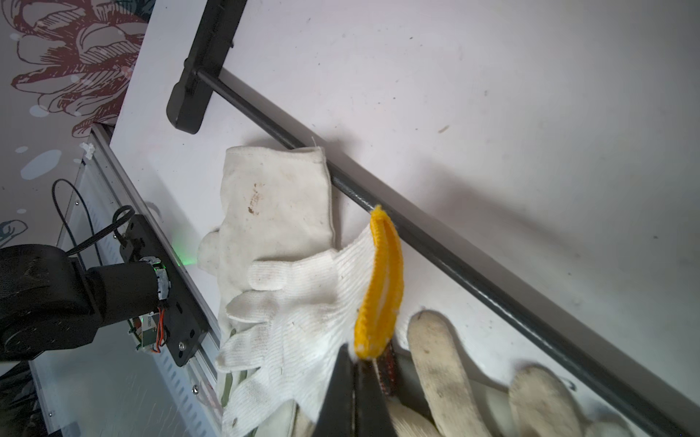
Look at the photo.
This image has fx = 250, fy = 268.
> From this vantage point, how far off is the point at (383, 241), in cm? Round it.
12 centimetres
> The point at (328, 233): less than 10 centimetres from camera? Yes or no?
no
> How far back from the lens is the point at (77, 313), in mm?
227 millimetres
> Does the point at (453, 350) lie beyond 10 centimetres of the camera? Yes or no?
yes
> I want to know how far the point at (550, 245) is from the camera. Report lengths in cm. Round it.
15 centimetres
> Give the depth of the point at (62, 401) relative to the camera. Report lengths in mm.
474 millimetres
